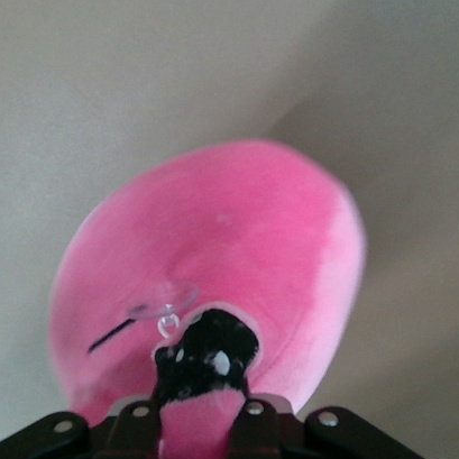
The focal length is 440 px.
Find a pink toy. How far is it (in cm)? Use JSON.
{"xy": [238, 233], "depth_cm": 18.3}
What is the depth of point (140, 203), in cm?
19.7
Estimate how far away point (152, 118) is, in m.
0.48
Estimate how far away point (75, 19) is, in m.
0.44
